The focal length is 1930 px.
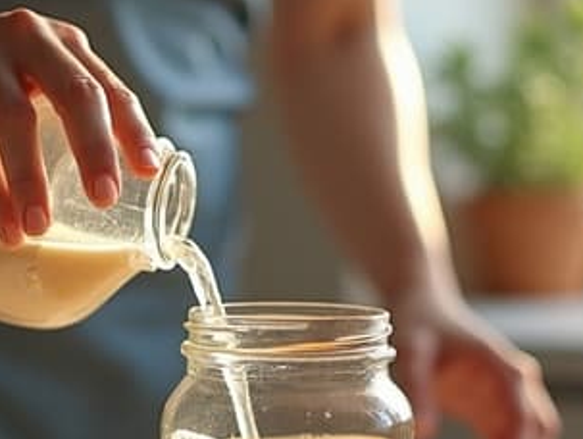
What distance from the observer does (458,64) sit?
2557mm

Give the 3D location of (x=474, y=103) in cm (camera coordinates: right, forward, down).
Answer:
(24, 257, -15)

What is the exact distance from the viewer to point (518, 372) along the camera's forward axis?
1.46 metres

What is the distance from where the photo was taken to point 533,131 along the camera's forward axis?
8.30ft

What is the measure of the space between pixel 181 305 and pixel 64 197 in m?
0.73

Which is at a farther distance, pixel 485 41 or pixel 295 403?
pixel 485 41

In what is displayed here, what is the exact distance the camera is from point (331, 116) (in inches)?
71.4

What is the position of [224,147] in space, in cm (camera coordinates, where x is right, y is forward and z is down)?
(-6, 177, -7)

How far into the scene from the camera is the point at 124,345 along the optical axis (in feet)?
5.41

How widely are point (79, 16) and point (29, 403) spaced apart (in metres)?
0.33

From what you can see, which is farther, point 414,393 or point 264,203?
point 264,203

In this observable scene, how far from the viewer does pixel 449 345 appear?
59.0 inches

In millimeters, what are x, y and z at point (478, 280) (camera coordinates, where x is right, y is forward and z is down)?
(255, 2675, 84)

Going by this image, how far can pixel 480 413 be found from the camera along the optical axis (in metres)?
1.47

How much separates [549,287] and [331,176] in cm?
87

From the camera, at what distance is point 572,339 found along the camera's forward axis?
2.19 metres

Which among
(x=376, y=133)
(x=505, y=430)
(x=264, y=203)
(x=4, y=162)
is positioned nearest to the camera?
(x=4, y=162)

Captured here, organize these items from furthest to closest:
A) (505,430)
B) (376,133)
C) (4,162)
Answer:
(376,133) > (505,430) > (4,162)

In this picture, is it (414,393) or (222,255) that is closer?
(414,393)

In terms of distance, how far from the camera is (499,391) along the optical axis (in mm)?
1456

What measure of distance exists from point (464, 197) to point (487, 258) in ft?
0.37

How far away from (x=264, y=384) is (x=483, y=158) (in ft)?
5.39

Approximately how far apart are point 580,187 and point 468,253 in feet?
0.68
